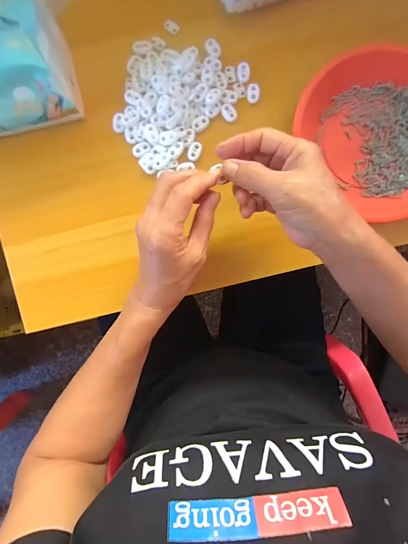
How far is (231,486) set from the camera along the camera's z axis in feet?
0.62

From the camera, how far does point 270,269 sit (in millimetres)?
361

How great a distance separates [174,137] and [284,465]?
0.34m

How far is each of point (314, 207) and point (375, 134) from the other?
19.8 centimetres

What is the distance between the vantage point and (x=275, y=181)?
0.23 meters

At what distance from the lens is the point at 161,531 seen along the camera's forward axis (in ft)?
0.54

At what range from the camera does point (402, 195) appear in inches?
13.23

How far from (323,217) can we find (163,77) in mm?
252

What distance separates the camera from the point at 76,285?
1.184 ft

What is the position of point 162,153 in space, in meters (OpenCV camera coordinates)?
(-0.050, -0.142, 0.333)

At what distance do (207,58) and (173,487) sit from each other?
427 mm

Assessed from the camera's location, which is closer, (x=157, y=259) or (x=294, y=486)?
(x=294, y=486)

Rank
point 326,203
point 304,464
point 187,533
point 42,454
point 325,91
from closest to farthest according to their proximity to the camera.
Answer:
point 187,533 → point 304,464 → point 326,203 → point 42,454 → point 325,91

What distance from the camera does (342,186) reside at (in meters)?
0.34

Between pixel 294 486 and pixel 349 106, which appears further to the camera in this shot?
pixel 349 106

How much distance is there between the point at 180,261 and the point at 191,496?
17.5cm

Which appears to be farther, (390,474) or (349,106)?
(349,106)

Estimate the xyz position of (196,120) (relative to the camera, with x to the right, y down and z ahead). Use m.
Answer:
(-0.009, -0.183, 0.336)

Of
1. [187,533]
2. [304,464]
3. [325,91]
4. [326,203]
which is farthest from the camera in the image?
[325,91]

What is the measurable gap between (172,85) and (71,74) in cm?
11.4

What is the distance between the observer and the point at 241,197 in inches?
10.46

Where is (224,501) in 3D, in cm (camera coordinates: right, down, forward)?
(1.4, 15.1, 18.3)

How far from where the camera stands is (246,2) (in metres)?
0.31
